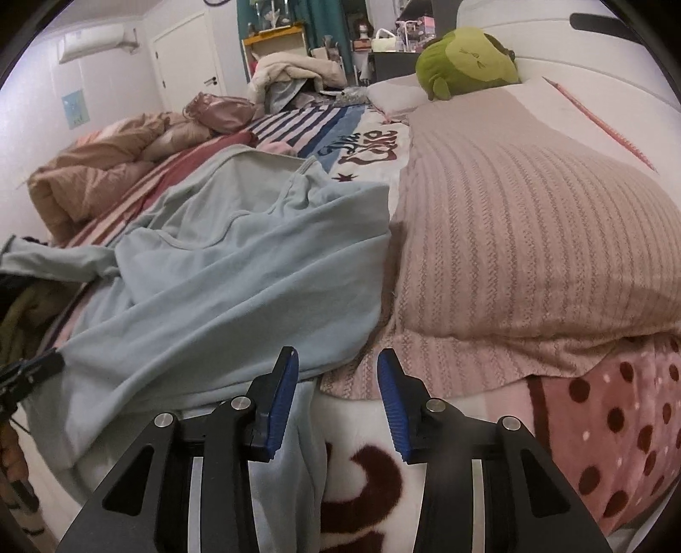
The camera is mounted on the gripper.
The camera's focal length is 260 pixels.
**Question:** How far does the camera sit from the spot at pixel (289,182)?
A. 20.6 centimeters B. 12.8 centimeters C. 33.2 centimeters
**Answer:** C. 33.2 centimeters

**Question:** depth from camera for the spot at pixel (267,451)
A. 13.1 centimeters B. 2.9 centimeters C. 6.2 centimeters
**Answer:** C. 6.2 centimeters

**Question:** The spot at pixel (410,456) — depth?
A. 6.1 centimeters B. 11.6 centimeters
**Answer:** A. 6.1 centimeters

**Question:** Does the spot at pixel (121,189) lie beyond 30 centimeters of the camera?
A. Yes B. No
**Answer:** A. Yes

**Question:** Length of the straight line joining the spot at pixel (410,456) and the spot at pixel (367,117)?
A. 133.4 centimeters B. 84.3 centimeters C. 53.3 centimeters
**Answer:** B. 84.3 centimeters

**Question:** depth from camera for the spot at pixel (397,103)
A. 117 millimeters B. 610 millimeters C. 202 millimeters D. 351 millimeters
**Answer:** B. 610 millimeters

